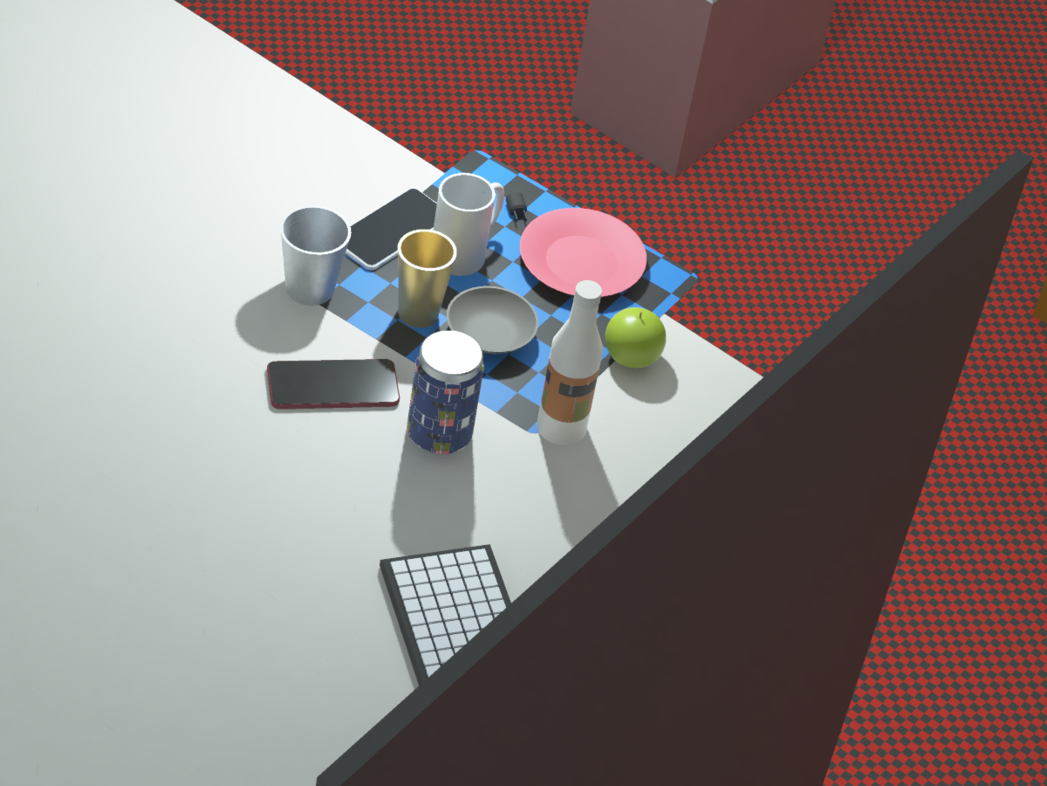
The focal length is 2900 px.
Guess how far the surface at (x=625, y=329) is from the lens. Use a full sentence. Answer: In camera coordinates, the surface at (x=625, y=329) has a depth of 3.52 metres.
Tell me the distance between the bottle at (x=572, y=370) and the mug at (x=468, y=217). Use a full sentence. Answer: The Euclidean distance from the bottle at (x=572, y=370) to the mug at (x=468, y=217) measures 0.30 metres.
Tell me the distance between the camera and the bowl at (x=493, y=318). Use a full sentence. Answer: From where the picture was taken, the bowl at (x=493, y=318) is about 3.58 metres away.
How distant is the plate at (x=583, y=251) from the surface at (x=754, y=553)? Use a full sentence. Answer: The real-world distance between the surface at (x=754, y=553) and the plate at (x=583, y=251) is approximately 0.72 metres.
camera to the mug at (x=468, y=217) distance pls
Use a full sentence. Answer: The z-distance from the camera to the mug at (x=468, y=217) is 3.56 metres.
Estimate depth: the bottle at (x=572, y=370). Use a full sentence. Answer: From the lens, the bottle at (x=572, y=370) is about 3.37 metres away.
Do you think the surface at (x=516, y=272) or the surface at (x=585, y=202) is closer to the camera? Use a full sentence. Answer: Looking at the surface at (x=516, y=272) and the surface at (x=585, y=202), what sits nearer the lens is the surface at (x=516, y=272).
